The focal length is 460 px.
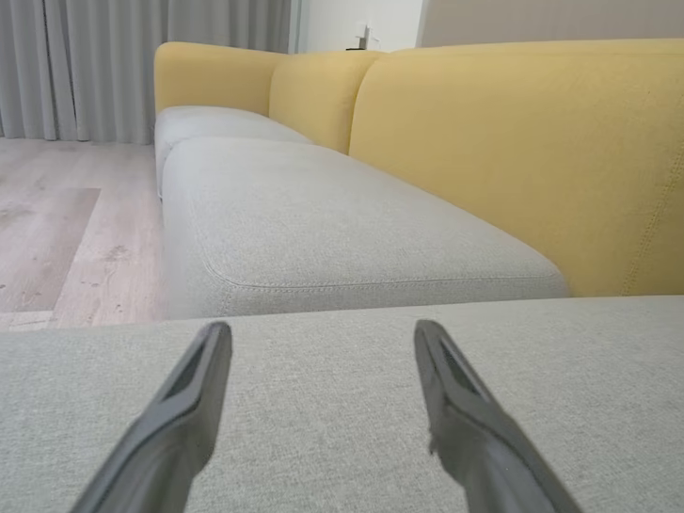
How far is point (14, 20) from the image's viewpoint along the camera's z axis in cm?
282.0

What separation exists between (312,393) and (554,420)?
0.14 m

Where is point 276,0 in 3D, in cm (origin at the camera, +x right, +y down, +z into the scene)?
(-46.8, -180.0, 337.4)

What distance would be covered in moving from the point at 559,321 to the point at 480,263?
23.6cm

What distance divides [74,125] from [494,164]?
123.71 inches

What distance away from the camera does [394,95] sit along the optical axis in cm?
134.4

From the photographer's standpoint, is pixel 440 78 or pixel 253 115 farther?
pixel 253 115

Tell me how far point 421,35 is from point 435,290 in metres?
1.49

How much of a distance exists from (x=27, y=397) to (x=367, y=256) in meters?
0.42

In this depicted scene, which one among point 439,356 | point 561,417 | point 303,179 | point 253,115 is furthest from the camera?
point 253,115

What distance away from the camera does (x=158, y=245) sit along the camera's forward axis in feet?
4.93

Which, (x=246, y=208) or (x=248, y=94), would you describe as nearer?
(x=246, y=208)

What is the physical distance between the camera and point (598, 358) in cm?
34.6

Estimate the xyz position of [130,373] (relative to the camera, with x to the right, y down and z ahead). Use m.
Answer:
(-0.130, 0.071, 0.269)

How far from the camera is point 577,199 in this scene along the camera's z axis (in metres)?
0.75

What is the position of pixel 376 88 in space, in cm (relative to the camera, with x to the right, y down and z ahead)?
(10.4, -50.6, 145.3)

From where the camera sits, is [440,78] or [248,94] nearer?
[440,78]

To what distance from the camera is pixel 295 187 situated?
2.751 feet

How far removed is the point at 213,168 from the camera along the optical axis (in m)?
0.97

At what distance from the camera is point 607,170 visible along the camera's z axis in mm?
708

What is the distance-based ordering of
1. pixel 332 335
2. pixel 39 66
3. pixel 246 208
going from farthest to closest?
pixel 39 66 > pixel 246 208 > pixel 332 335

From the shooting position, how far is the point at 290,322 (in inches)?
14.56

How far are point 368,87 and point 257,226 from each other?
1017 mm
